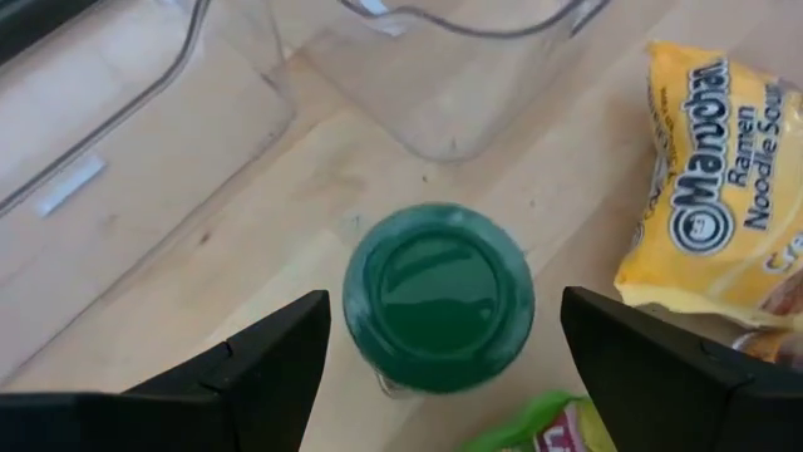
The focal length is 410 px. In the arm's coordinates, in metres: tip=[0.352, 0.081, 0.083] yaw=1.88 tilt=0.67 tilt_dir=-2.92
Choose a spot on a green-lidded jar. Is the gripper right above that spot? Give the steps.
Green-lidded jar: pixel (438, 298)
Spot straight below the gripper: (442, 301)
Error right in the picture: about -0.004 m
Error up in the picture: about -0.002 m
Picture right, in the arm's axes = (cos(yaw), sin(yaw)) = (cos(1.88), sin(1.88)) = (-0.304, 0.953)
Picture up, in the arm's axes = (-sin(yaw), cos(yaw)) = (-0.953, -0.304)
Move = error right * picture right + error up * picture up = -0.004 * (-0.304, 0.953) + (-0.002) * (-0.953, -0.304) = (0.003, -0.003) m
Target = tip + move = (0.352, 0.081) + (0.003, -0.003) = (0.355, 0.078) m
Length of the move = sqrt(0.003^2 + (-0.003)^2) = 0.004 m
Lined up (within 0.02 m)? 0.004 < 0.02, so yes
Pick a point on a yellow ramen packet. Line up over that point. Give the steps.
Yellow ramen packet: pixel (722, 188)
Spot straight below the gripper: (442, 301)
Error right in the picture: about 0.123 m
Error up in the picture: about 0.052 m
Picture right, in the arm's axes = (cos(yaw), sin(yaw)) = (cos(1.88), sin(1.88)) = (-0.304, 0.953)
Picture up, in the arm's axes = (-sin(yaw), cos(yaw)) = (-0.953, -0.304)
Move = error right * picture right + error up * picture up = 0.123 * (-0.304, 0.953) + 0.052 * (-0.953, -0.304) = (-0.087, 0.101) m
Target = tip + move = (0.352, 0.081) + (-0.087, 0.101) = (0.265, 0.182) m
Length of the move = sqrt((-0.087)^2 + 0.101^2) = 0.133 m
Already lined up (within 0.02 m)? 0.133 >= 0.02, so no
